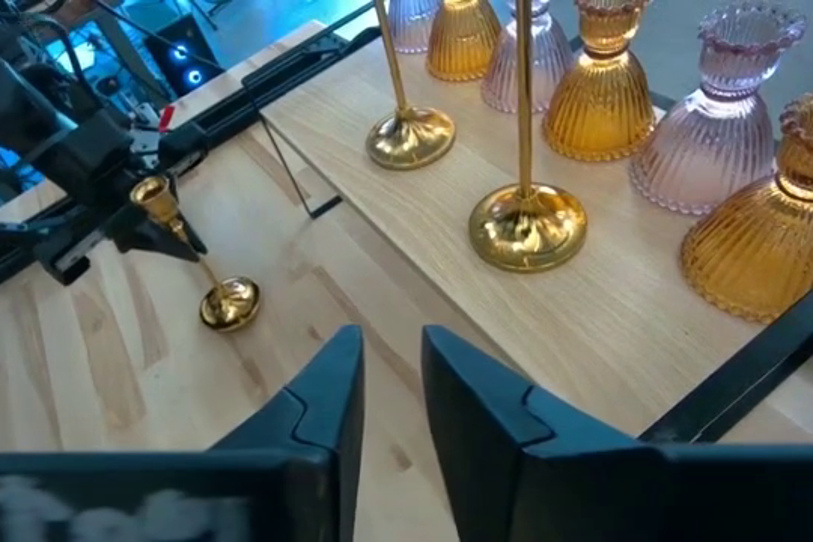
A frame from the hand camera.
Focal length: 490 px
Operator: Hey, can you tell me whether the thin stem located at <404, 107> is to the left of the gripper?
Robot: nope
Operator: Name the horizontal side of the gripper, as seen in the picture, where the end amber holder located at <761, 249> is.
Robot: right
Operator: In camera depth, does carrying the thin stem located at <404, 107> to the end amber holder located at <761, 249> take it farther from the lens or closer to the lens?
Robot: closer
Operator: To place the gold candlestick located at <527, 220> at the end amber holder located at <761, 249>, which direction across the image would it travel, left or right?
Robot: right
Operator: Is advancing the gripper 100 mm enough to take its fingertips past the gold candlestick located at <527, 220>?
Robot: nope
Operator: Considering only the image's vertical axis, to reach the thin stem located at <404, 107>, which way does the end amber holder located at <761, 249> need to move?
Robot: up
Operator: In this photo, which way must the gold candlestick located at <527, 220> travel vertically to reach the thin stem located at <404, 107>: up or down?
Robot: up
